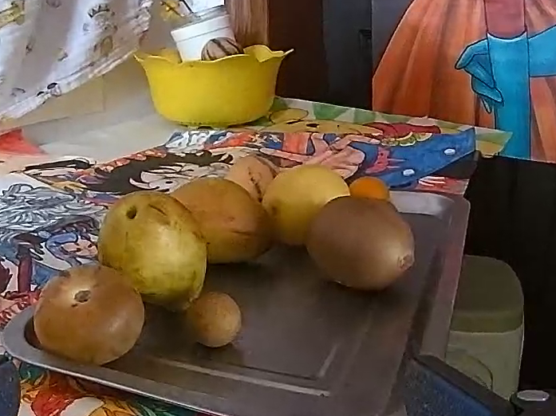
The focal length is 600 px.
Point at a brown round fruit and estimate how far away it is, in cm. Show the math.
Pixel: (87, 316)
Edge pixels: (39, 297), (141, 331)
Apparent size = sqrt((141 - 39)^2 + (331 - 297)^2) = 108 px
Physical size ≈ 4.9 cm
Distance = focal length * physical size / apparent size = 600 * 4.9 / 108 = 27.2 cm
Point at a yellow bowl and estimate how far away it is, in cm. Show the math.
Pixel: (234, 90)
Edge pixels: (151, 91), (275, 84)
Apparent size = sqrt((275 - 151)^2 + (91 - 84)^2) = 124 px
Physical size ≈ 16.6 cm
Distance = focal length * physical size / apparent size = 600 * 16.6 / 124 = 80.3 cm
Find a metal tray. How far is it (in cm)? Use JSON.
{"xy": [313, 363], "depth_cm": 25.9}
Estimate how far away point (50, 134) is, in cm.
75.2
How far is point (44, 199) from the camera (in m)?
0.48
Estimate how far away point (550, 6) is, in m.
0.84
